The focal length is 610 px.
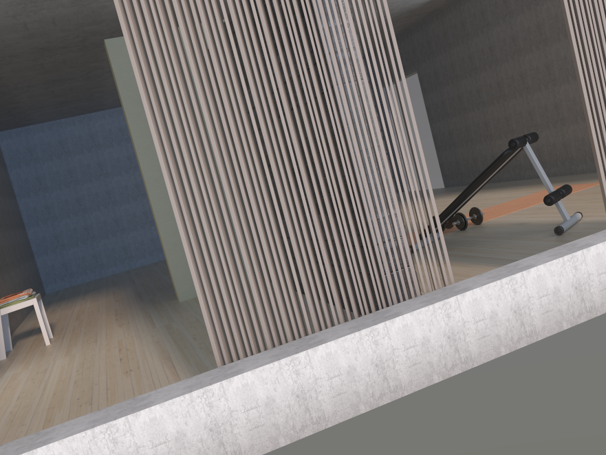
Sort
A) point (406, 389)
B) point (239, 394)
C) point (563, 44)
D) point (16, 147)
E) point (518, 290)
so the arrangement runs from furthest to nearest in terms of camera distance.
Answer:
point (16, 147) → point (563, 44) → point (518, 290) → point (406, 389) → point (239, 394)

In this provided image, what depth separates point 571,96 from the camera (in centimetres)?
726

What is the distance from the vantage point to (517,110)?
8219 mm

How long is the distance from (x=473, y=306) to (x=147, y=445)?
1.36 m

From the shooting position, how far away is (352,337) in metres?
2.34

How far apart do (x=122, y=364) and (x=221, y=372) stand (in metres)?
1.91

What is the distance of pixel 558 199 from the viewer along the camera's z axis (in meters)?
4.37

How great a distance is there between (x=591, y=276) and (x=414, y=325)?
902 mm

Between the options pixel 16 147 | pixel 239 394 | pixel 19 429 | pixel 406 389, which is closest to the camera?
pixel 239 394

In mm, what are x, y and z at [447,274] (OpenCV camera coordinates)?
(961, 316, 4031)

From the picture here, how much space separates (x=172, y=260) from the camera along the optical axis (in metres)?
5.81

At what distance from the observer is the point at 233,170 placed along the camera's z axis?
2.44 meters

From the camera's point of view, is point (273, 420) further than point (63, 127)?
No

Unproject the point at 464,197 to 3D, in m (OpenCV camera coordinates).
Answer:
(1.30, -0.24, 4.85)

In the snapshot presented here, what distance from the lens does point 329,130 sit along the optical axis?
2.53m

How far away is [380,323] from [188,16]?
139 centimetres

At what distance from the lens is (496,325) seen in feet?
8.31

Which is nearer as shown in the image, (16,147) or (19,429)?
(19,429)

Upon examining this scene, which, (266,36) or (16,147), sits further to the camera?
(16,147)

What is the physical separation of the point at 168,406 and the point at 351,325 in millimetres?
765

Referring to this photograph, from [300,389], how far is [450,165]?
27.6ft

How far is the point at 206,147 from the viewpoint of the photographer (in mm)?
2367

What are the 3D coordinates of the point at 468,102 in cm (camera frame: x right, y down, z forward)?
(252, -190, 923)
